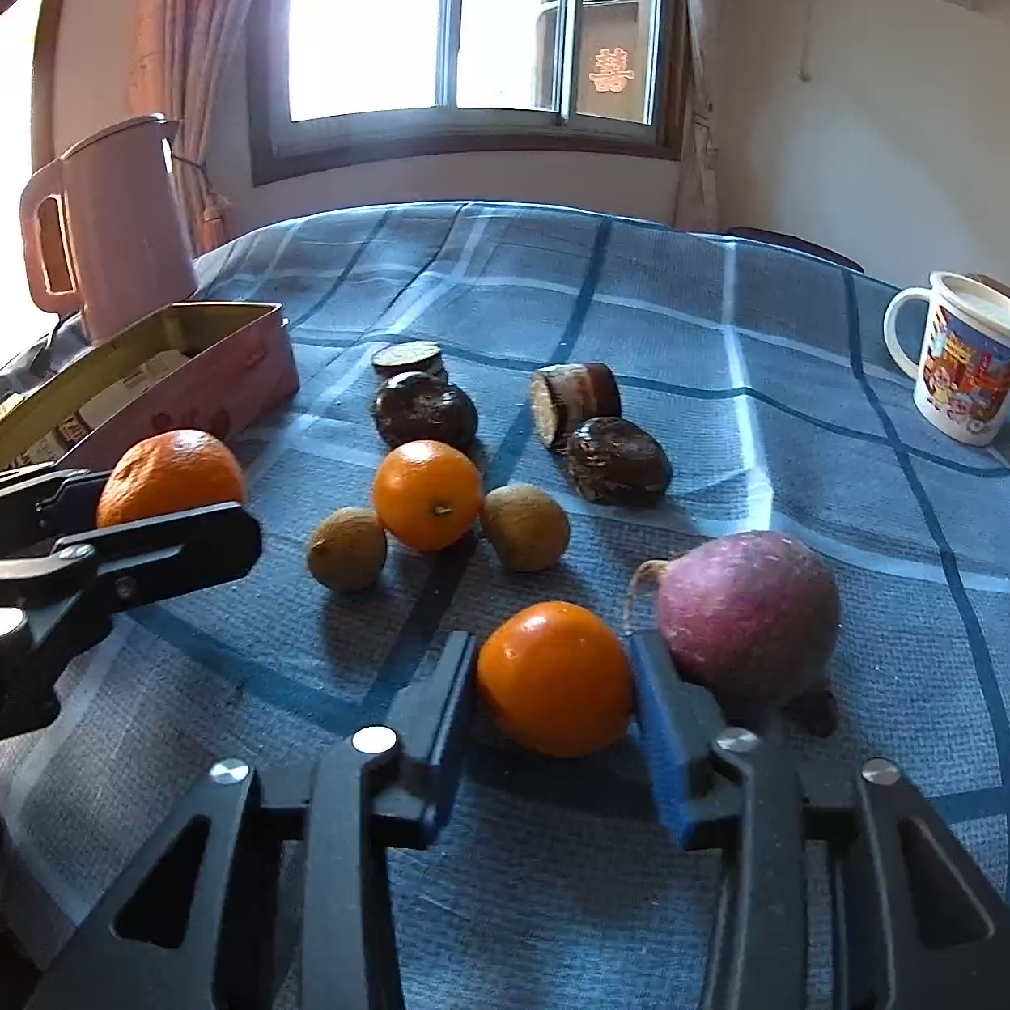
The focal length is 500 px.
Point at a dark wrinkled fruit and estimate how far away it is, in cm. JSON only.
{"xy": [415, 405], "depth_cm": 18.6}
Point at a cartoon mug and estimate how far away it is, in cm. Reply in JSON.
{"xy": [969, 388], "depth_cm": 22.6}
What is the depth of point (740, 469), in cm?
19.7
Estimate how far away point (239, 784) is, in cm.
6.0
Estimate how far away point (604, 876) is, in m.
0.092
